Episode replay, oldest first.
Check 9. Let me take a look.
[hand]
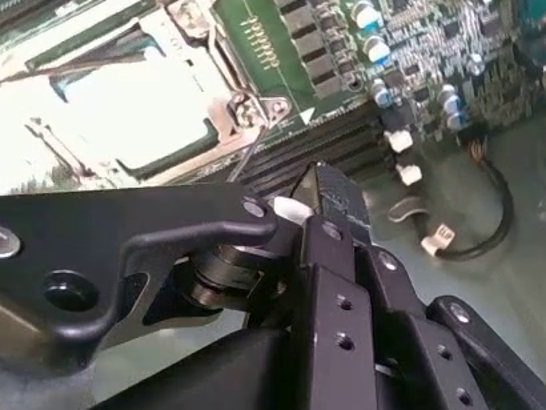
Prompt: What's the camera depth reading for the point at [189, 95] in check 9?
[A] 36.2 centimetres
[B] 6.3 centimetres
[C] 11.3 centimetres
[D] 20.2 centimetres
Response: D

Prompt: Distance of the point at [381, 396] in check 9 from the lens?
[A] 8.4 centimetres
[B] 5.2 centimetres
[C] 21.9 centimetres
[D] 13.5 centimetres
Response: A

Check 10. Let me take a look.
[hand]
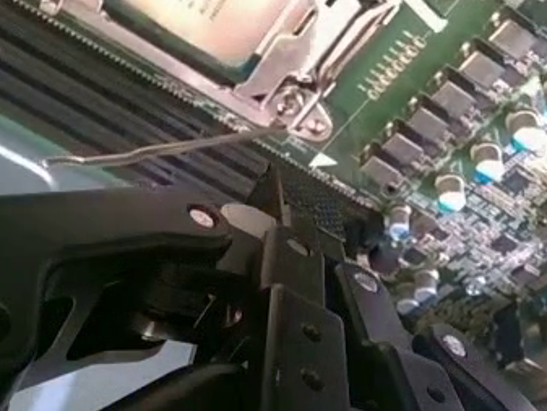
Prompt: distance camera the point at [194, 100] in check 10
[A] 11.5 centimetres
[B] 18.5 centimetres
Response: B

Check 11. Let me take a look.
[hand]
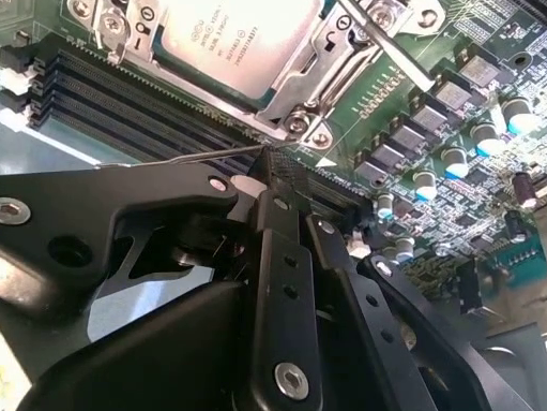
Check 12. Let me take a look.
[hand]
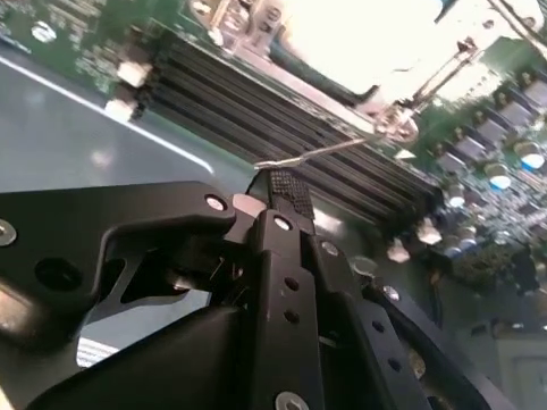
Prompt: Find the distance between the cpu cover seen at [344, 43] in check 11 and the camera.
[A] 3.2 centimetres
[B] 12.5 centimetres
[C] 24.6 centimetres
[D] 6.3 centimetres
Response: B

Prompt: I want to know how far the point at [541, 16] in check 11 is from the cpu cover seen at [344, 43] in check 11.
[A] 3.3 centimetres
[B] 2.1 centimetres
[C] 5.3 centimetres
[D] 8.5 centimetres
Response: C

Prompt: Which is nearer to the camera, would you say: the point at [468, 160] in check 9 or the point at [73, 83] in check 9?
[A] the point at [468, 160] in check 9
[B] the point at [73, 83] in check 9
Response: B

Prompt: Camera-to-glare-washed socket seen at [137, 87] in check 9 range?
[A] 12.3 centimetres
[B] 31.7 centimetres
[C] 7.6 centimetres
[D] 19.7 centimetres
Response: D

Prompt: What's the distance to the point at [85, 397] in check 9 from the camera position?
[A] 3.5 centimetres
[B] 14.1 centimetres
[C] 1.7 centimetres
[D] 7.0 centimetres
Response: D

